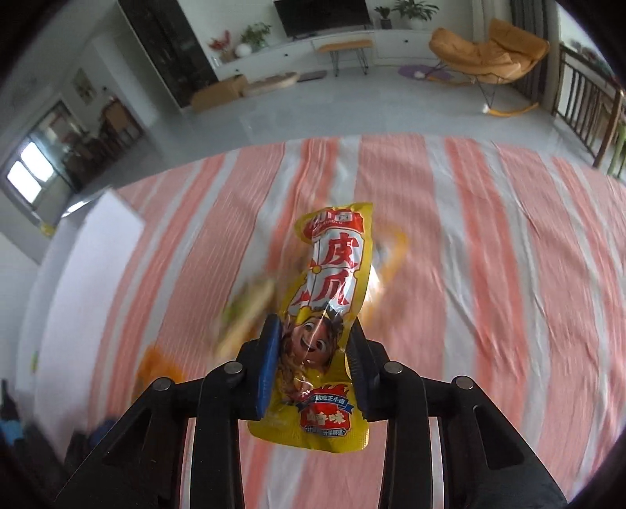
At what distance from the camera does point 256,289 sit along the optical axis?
21.8cm

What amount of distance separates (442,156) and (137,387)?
0.45 metres

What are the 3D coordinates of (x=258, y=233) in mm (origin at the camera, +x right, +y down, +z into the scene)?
(-55, -27, 253)

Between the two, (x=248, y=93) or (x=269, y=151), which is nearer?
(x=269, y=151)

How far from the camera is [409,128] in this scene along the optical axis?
1145mm

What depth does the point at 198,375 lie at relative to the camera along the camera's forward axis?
188 mm

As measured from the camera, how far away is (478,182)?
0.21 m

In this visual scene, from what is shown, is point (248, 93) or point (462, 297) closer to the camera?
point (462, 297)

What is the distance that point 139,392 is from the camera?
0.19 meters

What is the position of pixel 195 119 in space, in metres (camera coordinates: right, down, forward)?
(-1.300, -1.580, 2.181)

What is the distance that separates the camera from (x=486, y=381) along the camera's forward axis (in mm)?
124

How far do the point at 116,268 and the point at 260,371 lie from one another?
1.183ft

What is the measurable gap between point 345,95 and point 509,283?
187.6cm

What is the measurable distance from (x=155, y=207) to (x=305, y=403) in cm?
41.0

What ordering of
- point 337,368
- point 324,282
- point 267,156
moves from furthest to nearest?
point 267,156, point 324,282, point 337,368

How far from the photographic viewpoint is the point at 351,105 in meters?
1.41

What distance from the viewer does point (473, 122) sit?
1.05m

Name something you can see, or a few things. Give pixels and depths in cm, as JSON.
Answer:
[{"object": "yellow snack packet", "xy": [325, 333], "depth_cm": 11.1}]
